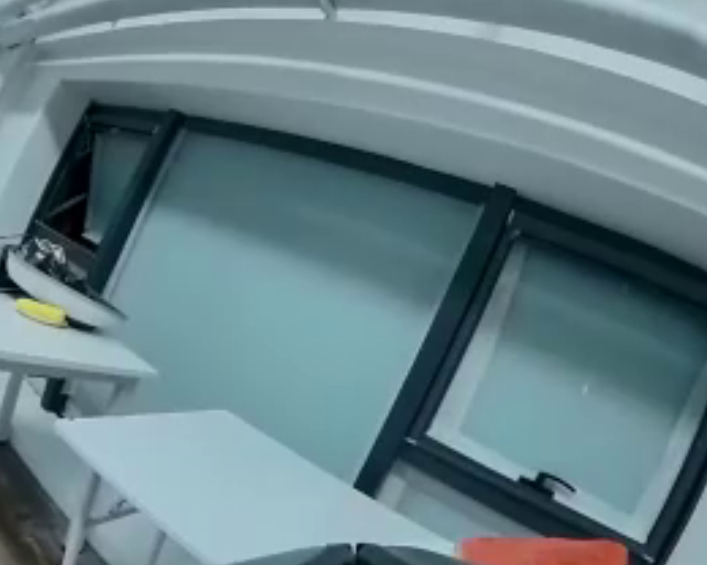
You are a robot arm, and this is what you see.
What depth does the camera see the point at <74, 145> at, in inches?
94.9 in
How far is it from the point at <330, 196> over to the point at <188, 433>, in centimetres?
108.0 cm
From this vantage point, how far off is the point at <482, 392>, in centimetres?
127.5 cm
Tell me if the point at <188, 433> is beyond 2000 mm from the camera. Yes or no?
no
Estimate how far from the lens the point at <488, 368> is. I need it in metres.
1.289 m
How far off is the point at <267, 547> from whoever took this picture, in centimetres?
61.1 cm
